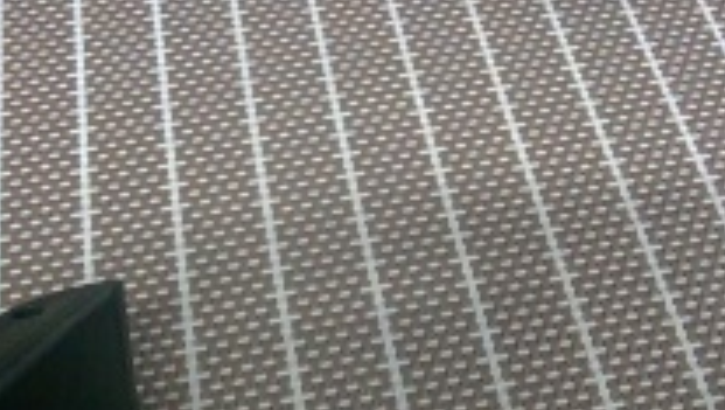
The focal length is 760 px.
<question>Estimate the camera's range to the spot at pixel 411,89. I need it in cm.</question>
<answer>Estimated at 12.6 cm.</answer>
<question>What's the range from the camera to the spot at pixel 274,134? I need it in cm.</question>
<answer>The camera is 12.3 cm from the spot at pixel 274,134.</answer>
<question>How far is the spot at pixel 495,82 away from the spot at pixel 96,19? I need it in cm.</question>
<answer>The distance is about 7.0 cm.</answer>
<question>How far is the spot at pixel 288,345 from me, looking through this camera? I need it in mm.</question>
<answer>104 mm from the camera.</answer>
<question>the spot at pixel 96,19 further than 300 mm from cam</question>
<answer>no</answer>
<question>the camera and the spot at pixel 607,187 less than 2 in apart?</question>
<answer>no</answer>
